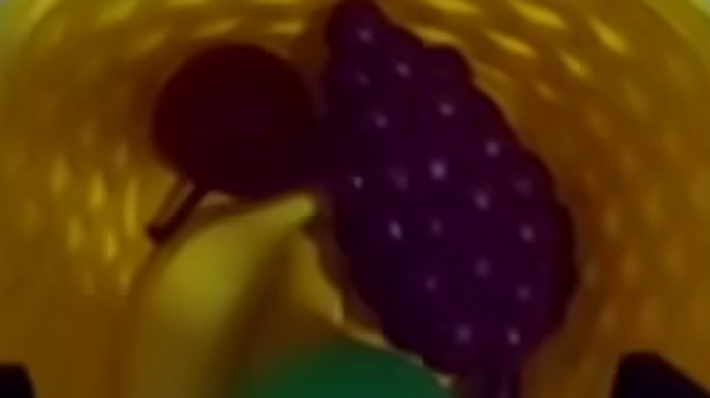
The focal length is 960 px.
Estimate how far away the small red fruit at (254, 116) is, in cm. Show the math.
Physical size ≈ 5.3 cm
Edges: (161, 152), (310, 95)
Apparent size = √((310 - 161)² + (152 - 95)²) = 160 px
Depth = focal length × physical size / apparent size = 960 × 5.3 / 160 = 31.8 cm
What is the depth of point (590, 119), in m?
0.278
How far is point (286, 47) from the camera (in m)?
0.309
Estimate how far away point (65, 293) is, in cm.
28.4
